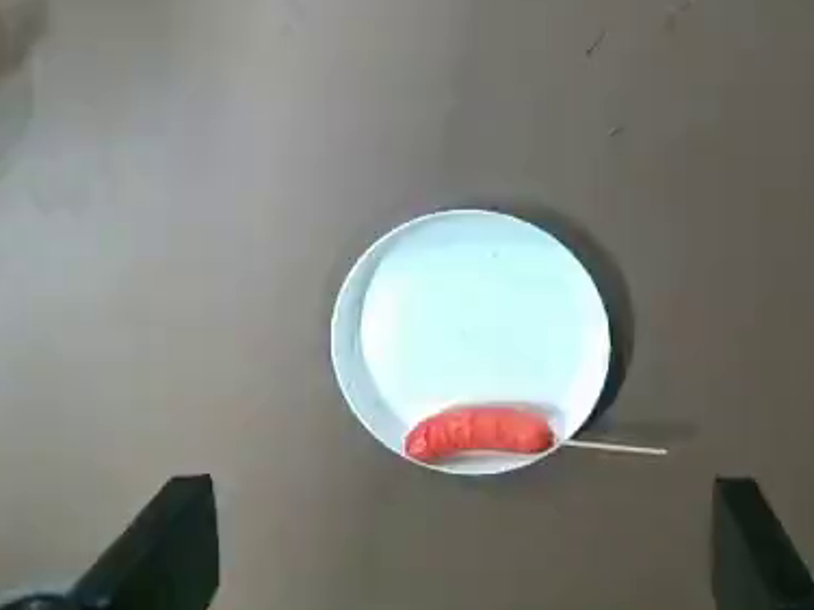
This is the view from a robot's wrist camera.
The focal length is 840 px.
Query: I need the approach-axis distance from the fingertips to the plate near [466, 308].
Result: Roughly 0.400 meters.
Query: How much does the wrist need to advance for the fingertips to be even with the sausage near [496, 427]?
Result: Roughly 0.382 meters.
Query: So is the plate near [466, 308] left of the fingers, or right of them?
Result: Left.
